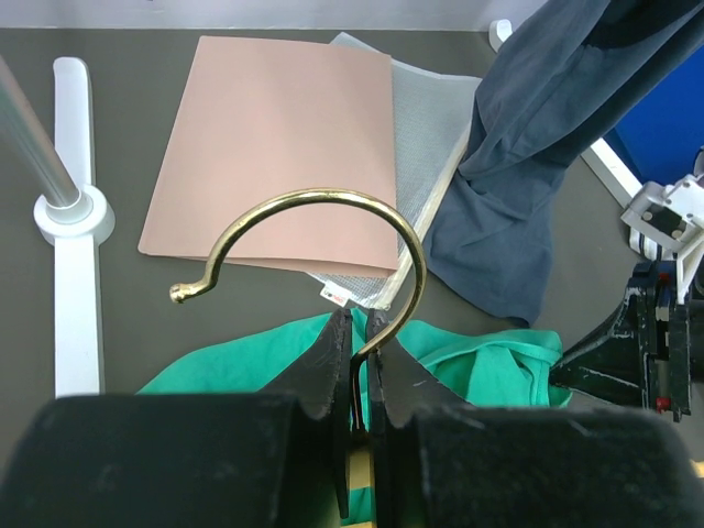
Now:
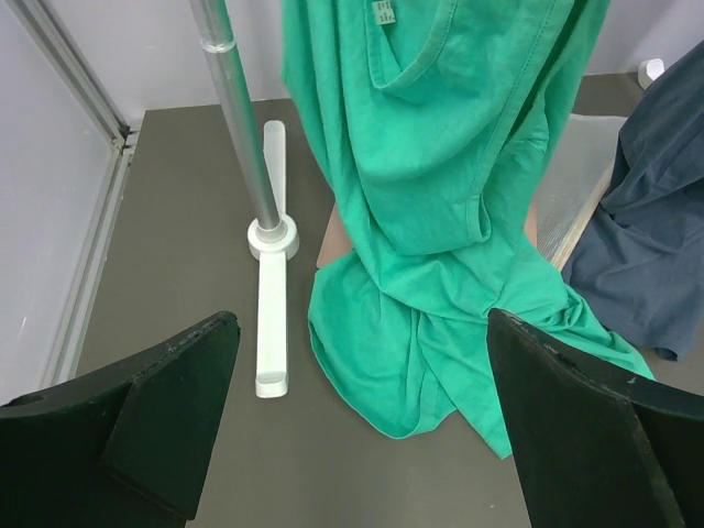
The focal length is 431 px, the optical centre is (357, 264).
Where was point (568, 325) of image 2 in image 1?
hidden
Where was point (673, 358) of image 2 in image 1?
[526, 326]
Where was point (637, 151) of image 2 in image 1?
[493, 114]
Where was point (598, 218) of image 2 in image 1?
[456, 185]
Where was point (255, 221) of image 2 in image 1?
[42, 198]
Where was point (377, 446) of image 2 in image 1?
hidden
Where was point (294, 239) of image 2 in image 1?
[105, 216]
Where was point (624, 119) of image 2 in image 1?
[479, 80]
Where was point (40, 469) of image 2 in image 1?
on the gripper
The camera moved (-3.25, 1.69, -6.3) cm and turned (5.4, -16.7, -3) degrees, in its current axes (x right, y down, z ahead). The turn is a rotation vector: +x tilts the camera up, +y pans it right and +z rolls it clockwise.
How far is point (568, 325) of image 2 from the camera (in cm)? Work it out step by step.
Match in image 1: hidden, so can't triangulate
Depth by eye ≈ 39.4 cm
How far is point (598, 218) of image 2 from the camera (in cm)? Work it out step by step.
Match in image 1: (456, 185)
Lens distortion: small
Corrected for the turn = (456, 185) rotated by (-5.4, 16.7, 3) degrees = (603, 229)
Shift in y = 229 − 218 = 11 px
Pixels from centre = 229 − 264 = -35 px
Depth = (focal length × move down − pixels from centre × move ahead) / shift = (431 × 1.69 − (-35) × (-6.3)) / 11 = (728.39 − 220.5) / 11 = 507.89 / 11 = 46.2 cm
